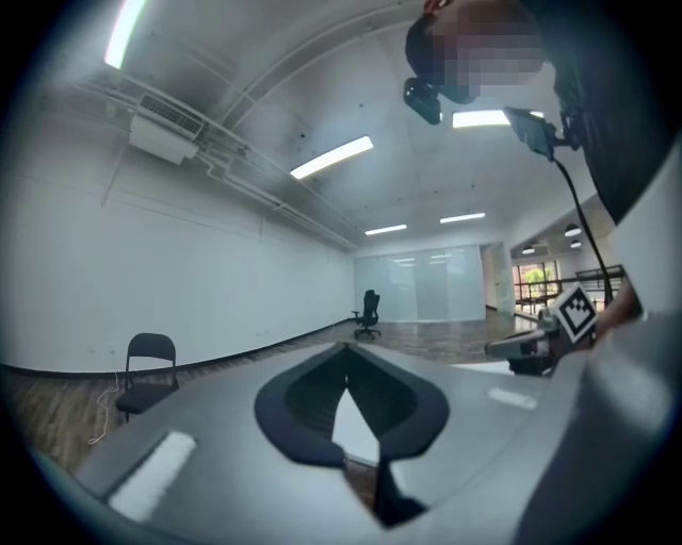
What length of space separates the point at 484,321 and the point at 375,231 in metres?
3.898

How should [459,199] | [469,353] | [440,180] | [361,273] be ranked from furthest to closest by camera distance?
1. [361,273]
2. [459,199]
3. [440,180]
4. [469,353]

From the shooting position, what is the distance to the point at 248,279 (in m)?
2.530

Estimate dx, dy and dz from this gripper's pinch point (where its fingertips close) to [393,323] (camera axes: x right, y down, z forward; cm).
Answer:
(158.0, 166.4, 459.8)

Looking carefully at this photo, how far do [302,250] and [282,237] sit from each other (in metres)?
0.601

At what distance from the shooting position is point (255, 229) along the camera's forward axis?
2681 millimetres

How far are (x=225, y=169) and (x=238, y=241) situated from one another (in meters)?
1.133

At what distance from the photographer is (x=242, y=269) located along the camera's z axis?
7.996ft

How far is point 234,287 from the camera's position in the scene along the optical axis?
2.294 meters

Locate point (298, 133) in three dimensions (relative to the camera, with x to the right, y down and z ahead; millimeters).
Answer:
(-658, -2043, 1999)

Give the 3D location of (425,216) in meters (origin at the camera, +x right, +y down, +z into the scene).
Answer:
(2.640, -1.616, 4.662)

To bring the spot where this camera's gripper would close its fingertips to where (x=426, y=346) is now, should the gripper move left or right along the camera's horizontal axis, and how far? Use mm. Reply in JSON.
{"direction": "right", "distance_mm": 1517}

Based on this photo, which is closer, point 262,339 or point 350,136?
point 350,136

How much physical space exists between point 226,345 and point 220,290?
870 mm

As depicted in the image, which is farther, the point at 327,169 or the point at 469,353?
the point at 327,169

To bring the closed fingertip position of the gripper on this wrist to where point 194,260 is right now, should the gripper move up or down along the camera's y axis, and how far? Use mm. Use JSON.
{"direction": "up", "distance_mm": 153}

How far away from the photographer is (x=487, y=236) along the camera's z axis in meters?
3.744

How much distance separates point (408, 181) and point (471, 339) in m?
3.602

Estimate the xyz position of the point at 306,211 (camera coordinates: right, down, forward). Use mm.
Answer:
(-872, -1374, 3767)

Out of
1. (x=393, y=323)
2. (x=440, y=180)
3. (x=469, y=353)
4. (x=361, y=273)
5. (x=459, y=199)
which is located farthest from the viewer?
(x=361, y=273)

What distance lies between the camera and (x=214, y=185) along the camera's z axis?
197.8 cm

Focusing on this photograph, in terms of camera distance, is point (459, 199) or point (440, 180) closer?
point (440, 180)

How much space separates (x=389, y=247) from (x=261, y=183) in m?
4.043

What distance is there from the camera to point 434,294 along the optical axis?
4.345 meters

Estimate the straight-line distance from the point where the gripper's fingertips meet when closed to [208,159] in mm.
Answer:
2522

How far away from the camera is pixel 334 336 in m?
3.573

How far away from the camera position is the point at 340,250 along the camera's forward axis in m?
5.227
